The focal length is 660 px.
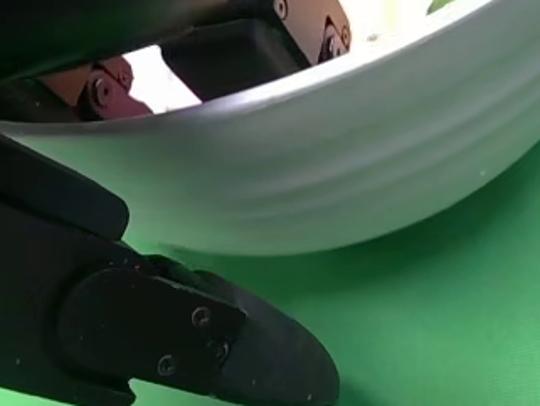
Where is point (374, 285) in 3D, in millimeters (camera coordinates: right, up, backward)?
(29, -23, -187)

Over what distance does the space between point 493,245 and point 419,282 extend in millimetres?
23

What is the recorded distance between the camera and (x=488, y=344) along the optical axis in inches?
6.55

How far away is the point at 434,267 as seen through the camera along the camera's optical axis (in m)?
0.184

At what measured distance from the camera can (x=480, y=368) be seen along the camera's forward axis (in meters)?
0.163

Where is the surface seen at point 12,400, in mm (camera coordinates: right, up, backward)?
(-81, -62, -204)

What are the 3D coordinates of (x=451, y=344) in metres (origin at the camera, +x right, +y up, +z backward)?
(0.046, -0.036, -0.169)

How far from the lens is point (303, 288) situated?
0.633 feet

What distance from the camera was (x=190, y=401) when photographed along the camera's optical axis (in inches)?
7.23

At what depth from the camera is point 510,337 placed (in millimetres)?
165

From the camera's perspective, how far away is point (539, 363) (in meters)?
0.159

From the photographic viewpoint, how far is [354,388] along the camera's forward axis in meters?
0.171

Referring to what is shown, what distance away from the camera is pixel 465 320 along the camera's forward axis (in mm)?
172
